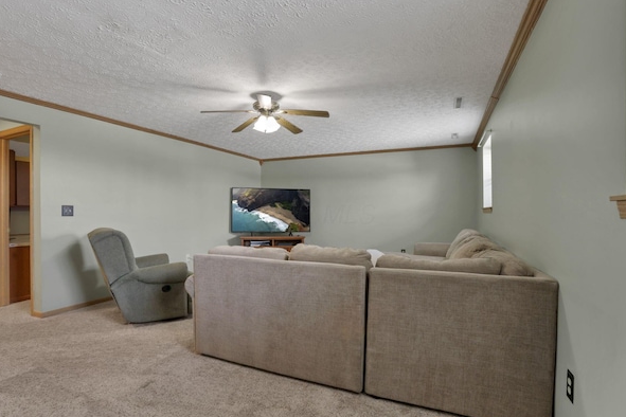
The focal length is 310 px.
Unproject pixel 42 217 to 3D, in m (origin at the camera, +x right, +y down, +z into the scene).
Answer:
(-2.80, 0.10, 3.16)

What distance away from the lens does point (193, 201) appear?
505 cm

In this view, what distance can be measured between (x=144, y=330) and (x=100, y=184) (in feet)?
6.36

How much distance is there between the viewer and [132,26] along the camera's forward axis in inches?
75.4

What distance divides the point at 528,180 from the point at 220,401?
90.4 inches

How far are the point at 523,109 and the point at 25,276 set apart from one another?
560 centimetres

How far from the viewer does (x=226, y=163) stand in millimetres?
5737

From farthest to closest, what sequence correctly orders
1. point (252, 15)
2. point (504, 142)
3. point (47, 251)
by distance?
point (47, 251) > point (504, 142) > point (252, 15)

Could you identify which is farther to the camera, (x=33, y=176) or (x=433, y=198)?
(x=433, y=198)

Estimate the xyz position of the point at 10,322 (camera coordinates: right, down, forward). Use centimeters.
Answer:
(-305, 115, 305)

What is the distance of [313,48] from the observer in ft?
7.17

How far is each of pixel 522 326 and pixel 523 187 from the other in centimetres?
95

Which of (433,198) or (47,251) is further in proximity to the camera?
(433,198)

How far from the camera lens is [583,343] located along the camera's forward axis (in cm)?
124

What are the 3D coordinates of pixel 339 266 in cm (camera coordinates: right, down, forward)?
(16, 36, 191)

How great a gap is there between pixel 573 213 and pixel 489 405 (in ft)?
3.49

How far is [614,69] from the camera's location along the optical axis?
1018mm

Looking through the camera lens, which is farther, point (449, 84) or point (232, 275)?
point (449, 84)

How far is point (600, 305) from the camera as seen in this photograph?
1.11 m

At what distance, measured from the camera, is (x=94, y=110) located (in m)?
3.46

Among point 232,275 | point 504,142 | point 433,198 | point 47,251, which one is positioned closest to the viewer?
point 232,275

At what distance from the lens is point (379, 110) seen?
3.52 metres

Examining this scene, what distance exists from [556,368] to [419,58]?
2.12m
